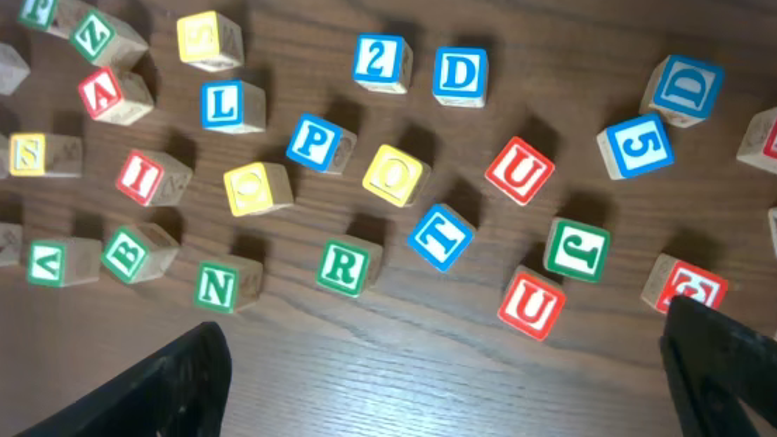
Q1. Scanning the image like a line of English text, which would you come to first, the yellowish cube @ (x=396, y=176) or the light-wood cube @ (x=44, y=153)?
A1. the light-wood cube

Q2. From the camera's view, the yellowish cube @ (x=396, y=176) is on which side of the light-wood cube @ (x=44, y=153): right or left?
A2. right

